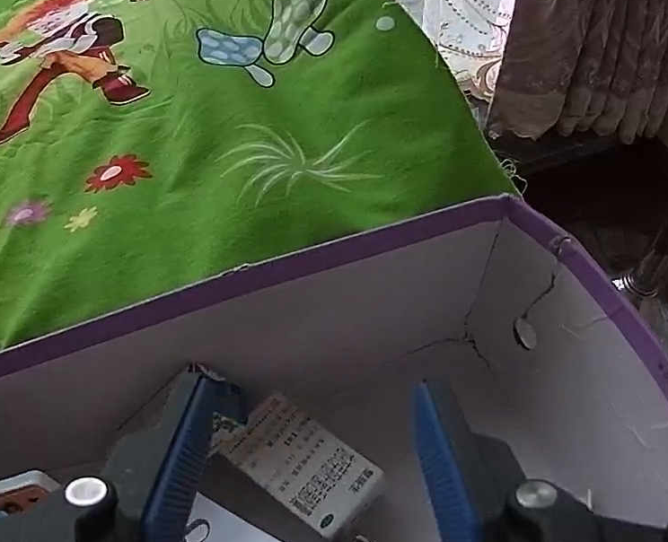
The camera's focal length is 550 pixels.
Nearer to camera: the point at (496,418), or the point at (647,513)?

The point at (647,513).

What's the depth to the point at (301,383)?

0.285 metres.

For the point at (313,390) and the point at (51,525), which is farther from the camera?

The point at (313,390).

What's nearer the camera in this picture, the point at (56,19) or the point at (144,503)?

The point at (144,503).

